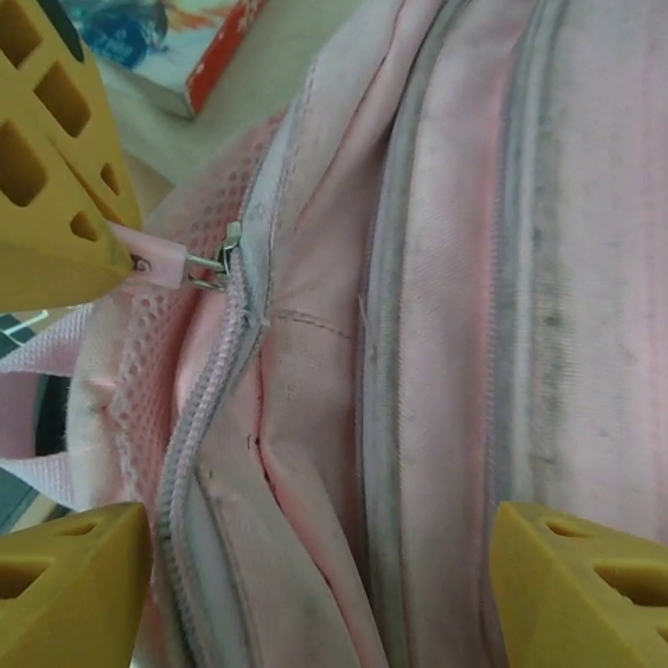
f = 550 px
**Camera view: the book at 164,52 left or right of the gripper?**
Left.

**Need the left-right offset of the bag at 579,279 wrt the fingertips. In meters, please.**
Right by 0.053 m.

**Check the wrist cam and decide if the hand goes up or down to aim at the bag at 579,279.**
Up.

**Up or down, and how much, to bring the fingers in line with the book at 164,52 in the wrist camera picture, in meters?**
Up by 0.074 m.

**how far in front of the tool tip is the book at 164,52, along the approach
In meters, please.**
0.143 m.

**If I'm looking through this camera, how far away is the bag at 579,279, in meters?**
0.113 m.

